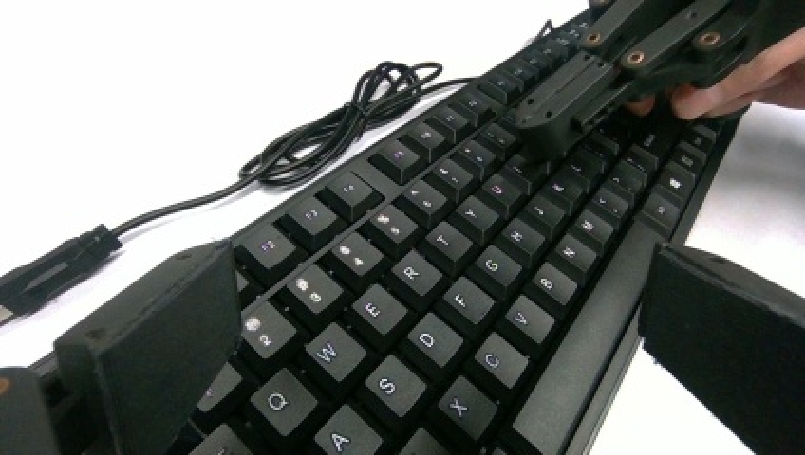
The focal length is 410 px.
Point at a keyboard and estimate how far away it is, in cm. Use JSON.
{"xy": [456, 247], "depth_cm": 14.8}
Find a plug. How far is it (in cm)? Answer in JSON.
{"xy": [57, 264], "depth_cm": 13.4}
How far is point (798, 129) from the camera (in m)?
0.283
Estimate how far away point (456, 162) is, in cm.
17.9
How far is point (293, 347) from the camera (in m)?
0.119
